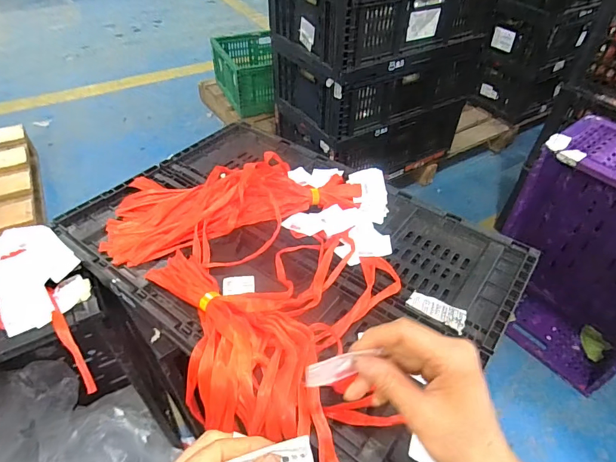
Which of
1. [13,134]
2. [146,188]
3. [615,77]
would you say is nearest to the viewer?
[146,188]

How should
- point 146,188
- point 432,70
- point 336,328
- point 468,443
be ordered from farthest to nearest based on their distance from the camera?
point 432,70 > point 146,188 > point 336,328 > point 468,443

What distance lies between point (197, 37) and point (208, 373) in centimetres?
264.8

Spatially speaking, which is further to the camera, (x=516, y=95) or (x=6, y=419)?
(x=516, y=95)

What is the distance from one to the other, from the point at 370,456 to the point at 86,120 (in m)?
2.095

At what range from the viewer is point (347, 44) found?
100.6 cm

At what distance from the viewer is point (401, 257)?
22.43 inches

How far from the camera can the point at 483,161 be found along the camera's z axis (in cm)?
170.6

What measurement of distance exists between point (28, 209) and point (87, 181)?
1.000ft

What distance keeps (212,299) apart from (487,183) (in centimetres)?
143.8

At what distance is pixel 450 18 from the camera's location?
3.757ft

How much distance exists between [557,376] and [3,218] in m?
1.722

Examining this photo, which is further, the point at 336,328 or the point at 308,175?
the point at 308,175

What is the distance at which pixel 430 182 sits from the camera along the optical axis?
1.652 metres

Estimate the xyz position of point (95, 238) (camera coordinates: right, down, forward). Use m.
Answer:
(-0.307, 0.011, 0.594)

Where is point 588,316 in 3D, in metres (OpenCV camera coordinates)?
(0.813, 0.246, 1.136)

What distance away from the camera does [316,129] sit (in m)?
1.282

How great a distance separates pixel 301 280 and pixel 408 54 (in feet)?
2.904

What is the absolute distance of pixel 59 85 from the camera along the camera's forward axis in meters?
2.262

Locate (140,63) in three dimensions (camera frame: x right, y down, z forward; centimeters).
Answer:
(-98.5, -98.9, 240.9)

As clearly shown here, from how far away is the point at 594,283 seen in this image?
1.091 m

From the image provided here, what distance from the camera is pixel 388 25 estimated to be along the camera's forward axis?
104.6 centimetres

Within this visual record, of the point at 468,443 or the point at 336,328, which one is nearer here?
the point at 468,443
